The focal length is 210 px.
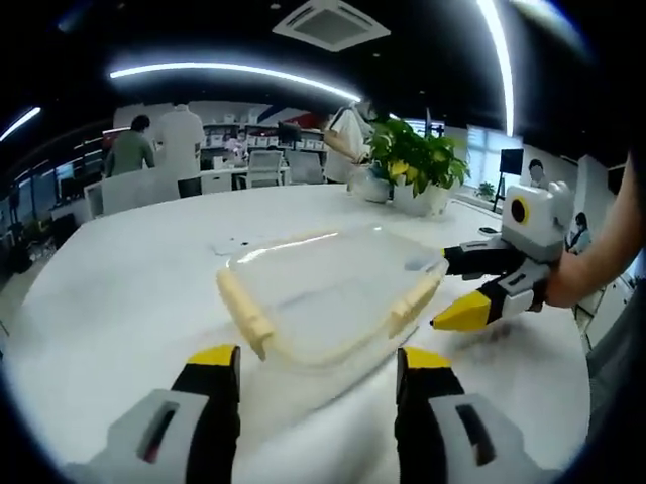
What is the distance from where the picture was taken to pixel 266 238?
14.95 inches

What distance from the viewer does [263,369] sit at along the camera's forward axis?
0.140 metres

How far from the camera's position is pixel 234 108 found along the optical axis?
4214 millimetres

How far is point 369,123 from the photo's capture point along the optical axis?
1386 millimetres

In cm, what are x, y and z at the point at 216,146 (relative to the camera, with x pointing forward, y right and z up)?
(430.7, -249.8, 251.3)

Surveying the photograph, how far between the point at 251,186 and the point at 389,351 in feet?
9.227

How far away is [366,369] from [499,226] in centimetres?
103.7

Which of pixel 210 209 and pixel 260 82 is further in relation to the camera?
pixel 260 82

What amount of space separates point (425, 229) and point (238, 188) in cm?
270.0

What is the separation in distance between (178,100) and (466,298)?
8.030ft

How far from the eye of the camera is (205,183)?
2314 mm

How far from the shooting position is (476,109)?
3.164m

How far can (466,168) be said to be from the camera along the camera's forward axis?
55.9cm

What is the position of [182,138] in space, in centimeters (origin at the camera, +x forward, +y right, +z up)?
(157.7, -136.1, 110.7)

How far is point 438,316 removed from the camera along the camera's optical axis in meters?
0.138

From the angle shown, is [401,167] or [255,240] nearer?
[255,240]

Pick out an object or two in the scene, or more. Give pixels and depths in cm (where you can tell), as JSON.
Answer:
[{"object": "white table", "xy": [131, 292]}, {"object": "clear plastic container", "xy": [328, 287]}, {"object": "pale yellow latch", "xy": [244, 312], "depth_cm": 9.4}]

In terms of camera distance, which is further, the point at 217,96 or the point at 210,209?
the point at 217,96
